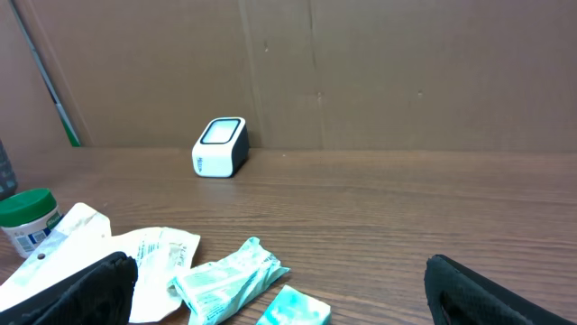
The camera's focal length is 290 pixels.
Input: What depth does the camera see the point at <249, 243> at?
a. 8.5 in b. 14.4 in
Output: b
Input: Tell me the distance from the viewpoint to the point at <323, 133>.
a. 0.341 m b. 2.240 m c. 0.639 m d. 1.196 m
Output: c
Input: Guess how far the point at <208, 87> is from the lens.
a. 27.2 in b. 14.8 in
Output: a
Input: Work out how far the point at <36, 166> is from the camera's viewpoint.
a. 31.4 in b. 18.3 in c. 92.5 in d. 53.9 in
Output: a
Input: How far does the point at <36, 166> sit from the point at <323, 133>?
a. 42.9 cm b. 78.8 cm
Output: b
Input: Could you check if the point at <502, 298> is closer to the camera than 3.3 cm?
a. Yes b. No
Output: b
